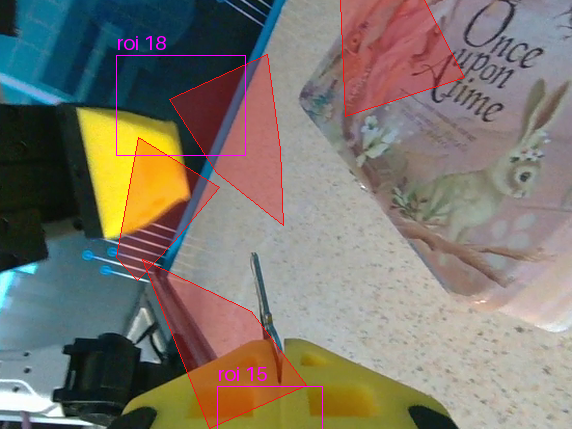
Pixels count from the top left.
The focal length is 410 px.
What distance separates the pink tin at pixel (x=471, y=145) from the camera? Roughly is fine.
20 cm

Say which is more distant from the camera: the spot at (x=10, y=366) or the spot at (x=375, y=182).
the spot at (x=10, y=366)

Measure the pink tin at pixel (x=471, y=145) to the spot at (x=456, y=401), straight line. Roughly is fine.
16 cm

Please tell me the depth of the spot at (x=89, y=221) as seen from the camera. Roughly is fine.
18 cm

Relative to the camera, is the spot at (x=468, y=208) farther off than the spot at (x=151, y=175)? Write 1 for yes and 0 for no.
1

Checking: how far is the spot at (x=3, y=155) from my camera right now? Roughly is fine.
16 cm

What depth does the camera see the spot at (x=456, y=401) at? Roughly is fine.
25 cm

